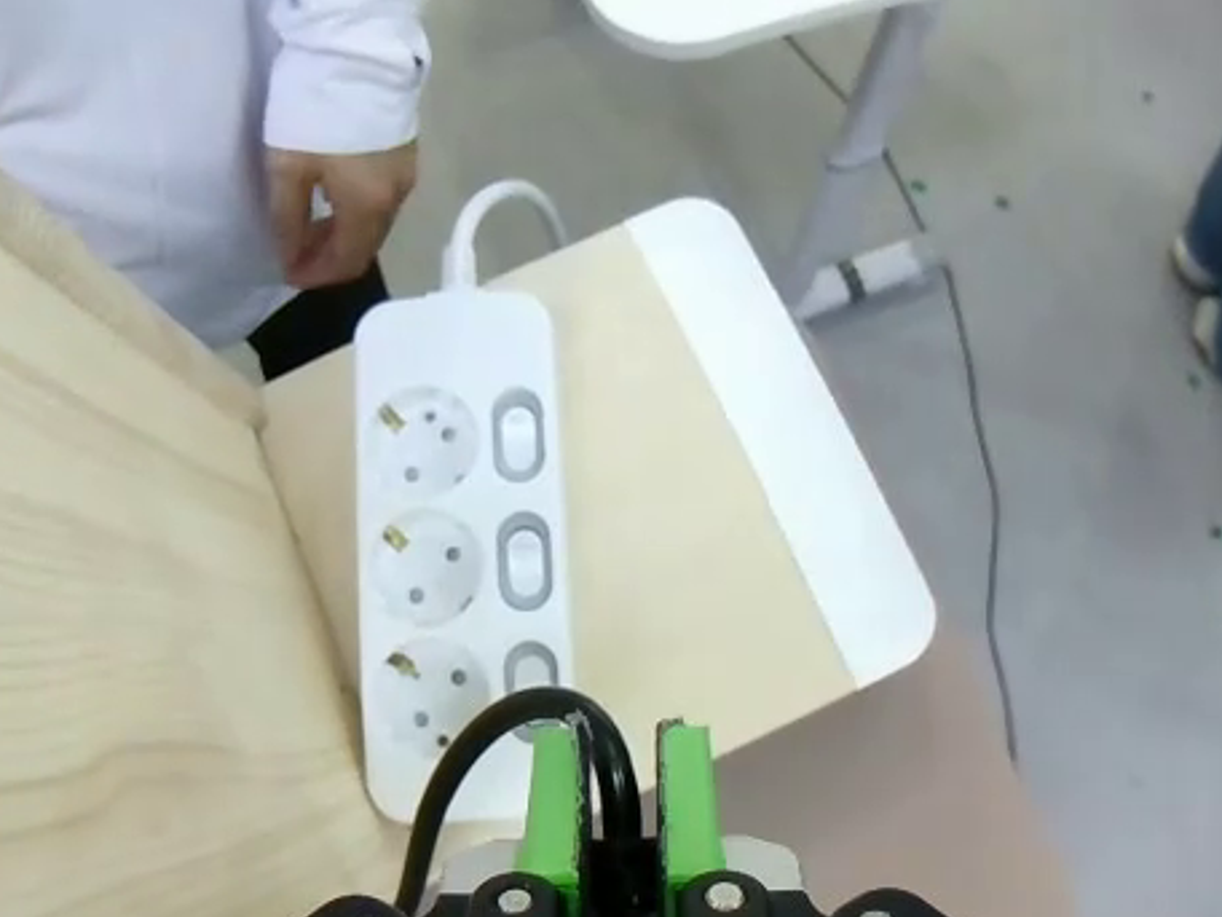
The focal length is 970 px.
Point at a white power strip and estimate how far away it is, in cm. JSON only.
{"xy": [464, 518], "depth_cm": 31.4}
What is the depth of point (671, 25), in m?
0.453
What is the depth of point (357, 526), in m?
0.318
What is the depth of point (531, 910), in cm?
10.2
